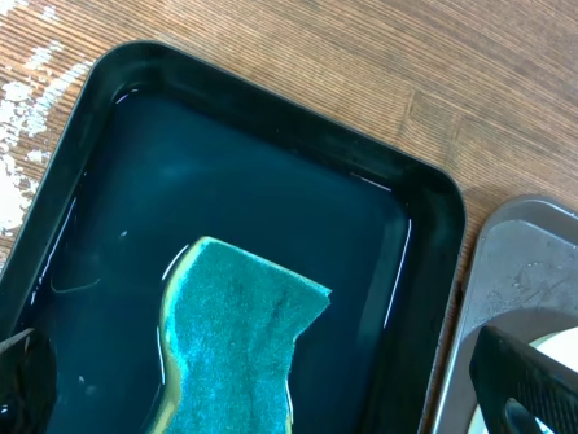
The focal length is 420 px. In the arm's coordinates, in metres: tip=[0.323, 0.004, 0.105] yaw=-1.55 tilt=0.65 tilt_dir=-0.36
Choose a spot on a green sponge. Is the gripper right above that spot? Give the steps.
Green sponge: at (241, 305)
Where the gripper would land: (205, 309)
Error right in the image: about 0.016 m
Error up in the image: about 0.002 m
Image right, in the arm's axes = (cos(yaw), sin(yaw)) = (cos(-1.55), sin(-1.55)) = (0.021, -1.000)
Image up, in the arm's axes = (-sin(yaw), cos(yaw)) = (1.000, 0.021)
Move = error right * image right + error up * image up = 0.016 * (0.021, -1.000) + 0.002 * (1.000, 0.021) = (0.002, -0.016) m
New position = tip + move = (0.323, 0.004) + (0.002, -0.016) = (0.325, -0.012) m
Length of the move = sqrt(0.002^2 + (-0.016)^2) = 0.016 m
Lined up (within 0.02 m)? 0.016 < 0.02, so yes
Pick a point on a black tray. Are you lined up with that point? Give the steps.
Black tray: at (192, 157)
Where the gripper would land: (205, 309)
Error right in the image: about -0.005 m
Error up in the image: about 0.072 m
Image right, in the arm's axes = (cos(yaw), sin(yaw)) = (cos(-1.55), sin(-1.55)) = (0.021, -1.000)
Image up, in the arm's axes = (-sin(yaw), cos(yaw)) = (1.000, 0.021)
Move = error right * image right + error up * image up = -0.005 * (0.021, -1.000) + 0.072 * (1.000, 0.021) = (0.072, 0.007) m
New position = tip + move = (0.323, 0.004) + (0.072, 0.007) = (0.395, 0.011) m
Length of the move = sqrt(0.072^2 + 0.007^2) = 0.072 m
Lined up (within 0.02 m)? 0.072 >= 0.02, so no
